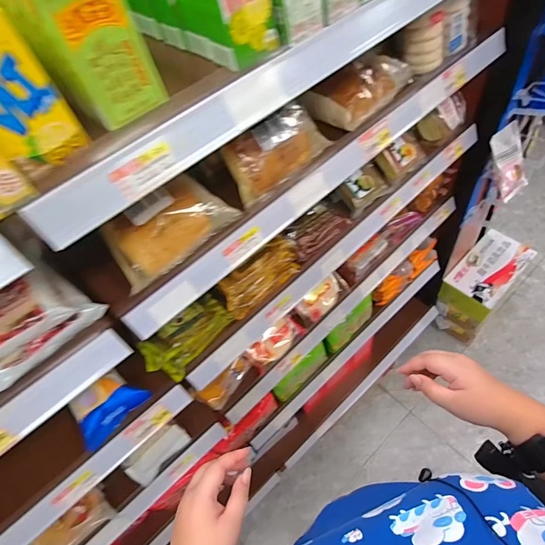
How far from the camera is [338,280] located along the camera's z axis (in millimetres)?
921

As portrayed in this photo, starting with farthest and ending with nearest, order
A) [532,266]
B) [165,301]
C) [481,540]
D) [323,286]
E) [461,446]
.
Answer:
[532,266] > [461,446] > [323,286] > [165,301] > [481,540]

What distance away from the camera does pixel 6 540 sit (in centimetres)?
55.3

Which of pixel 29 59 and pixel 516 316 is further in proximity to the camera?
pixel 516 316

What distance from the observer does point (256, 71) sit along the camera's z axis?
43.9 cm

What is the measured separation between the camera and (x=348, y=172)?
0.624 m

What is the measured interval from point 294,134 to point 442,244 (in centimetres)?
85.9

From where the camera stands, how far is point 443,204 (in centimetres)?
107.6

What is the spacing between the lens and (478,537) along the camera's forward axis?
0.233 meters

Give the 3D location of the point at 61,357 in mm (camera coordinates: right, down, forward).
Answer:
(-245, 105, 463)

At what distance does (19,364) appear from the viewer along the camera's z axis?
432 millimetres

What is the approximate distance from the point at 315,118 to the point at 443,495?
0.566 m

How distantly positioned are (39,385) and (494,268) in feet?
4.728

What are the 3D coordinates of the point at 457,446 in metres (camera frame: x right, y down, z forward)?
(0.687, 0.648, 1.226)

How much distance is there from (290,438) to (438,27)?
1185mm

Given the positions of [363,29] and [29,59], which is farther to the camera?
[363,29]

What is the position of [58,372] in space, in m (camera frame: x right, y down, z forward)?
(-0.250, 0.123, 0.461)

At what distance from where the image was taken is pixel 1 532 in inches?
21.91

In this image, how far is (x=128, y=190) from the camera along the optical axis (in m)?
0.393

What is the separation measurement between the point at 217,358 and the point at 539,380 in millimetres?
1330

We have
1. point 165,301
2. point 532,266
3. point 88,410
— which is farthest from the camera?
point 532,266

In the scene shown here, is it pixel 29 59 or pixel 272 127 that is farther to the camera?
pixel 272 127

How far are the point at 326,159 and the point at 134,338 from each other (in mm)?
382
